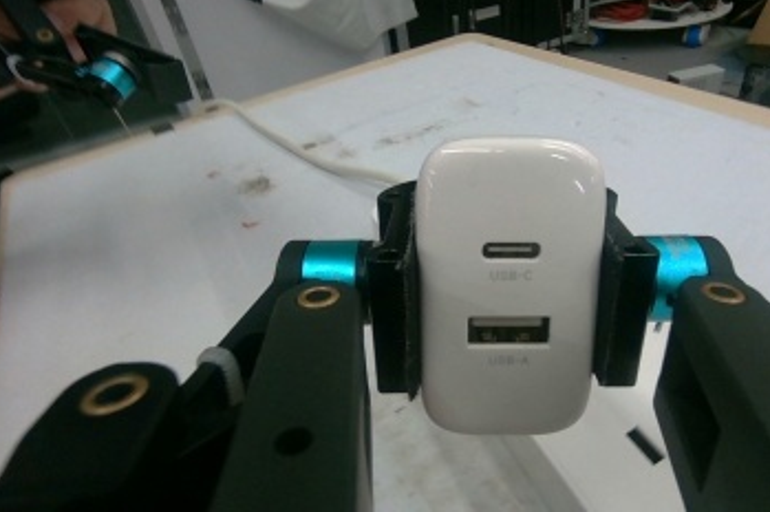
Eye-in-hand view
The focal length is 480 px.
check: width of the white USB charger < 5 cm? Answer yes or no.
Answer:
Yes.
